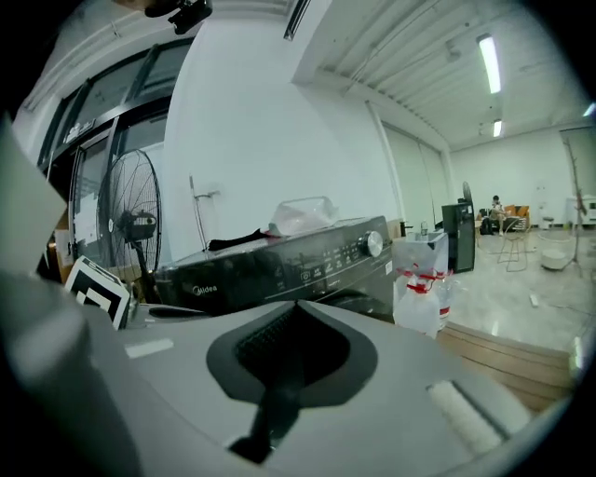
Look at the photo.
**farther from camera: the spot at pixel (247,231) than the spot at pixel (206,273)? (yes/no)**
yes

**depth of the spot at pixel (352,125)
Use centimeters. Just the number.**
131

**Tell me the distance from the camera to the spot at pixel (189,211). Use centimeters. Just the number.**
81

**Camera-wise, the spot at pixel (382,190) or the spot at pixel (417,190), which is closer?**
spot at pixel (382,190)

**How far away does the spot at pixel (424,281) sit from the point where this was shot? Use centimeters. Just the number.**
63

